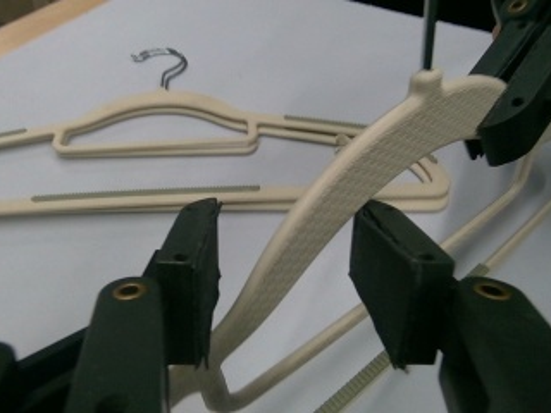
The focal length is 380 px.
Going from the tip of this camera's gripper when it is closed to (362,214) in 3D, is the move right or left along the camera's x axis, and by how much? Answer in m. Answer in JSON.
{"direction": "right", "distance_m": 0.021}

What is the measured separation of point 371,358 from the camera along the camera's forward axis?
196 millimetres

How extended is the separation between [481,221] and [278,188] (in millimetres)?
136

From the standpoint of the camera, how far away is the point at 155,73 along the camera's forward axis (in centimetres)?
34.6

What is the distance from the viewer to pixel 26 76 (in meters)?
0.33

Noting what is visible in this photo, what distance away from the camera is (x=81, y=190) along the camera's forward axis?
0.828 feet

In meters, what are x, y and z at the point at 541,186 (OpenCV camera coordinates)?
(0.190, -0.014, 0.282)

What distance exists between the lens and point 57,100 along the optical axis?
1.023ft

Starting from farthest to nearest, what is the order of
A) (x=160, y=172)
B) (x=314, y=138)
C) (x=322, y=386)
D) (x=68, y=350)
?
(x=314, y=138), (x=160, y=172), (x=322, y=386), (x=68, y=350)

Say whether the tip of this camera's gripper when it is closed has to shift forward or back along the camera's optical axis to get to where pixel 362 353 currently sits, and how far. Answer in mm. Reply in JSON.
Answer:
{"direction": "forward", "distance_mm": 84}

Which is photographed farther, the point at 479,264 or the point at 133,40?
the point at 133,40

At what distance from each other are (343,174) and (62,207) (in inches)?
8.54

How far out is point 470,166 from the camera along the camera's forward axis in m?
0.29

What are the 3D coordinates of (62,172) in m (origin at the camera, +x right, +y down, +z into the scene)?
(-0.155, -0.025, 0.260)

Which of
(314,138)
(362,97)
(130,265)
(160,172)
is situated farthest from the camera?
(362,97)

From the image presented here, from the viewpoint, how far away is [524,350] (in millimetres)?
58

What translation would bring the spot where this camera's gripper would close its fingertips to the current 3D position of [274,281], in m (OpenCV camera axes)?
(-0.001, 0.010, -0.028)

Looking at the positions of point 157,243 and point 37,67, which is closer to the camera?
point 157,243

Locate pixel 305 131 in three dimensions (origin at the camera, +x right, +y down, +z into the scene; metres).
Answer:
(0.023, -0.060, 0.302)

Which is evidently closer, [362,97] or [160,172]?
[160,172]

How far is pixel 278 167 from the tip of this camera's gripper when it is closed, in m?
0.17

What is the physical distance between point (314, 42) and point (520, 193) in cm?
24.2

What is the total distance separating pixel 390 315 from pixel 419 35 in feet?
1.35

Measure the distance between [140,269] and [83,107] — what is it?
0.573ft

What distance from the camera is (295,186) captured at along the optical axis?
0.26 metres

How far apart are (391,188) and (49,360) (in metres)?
0.24

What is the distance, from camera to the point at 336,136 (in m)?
0.30
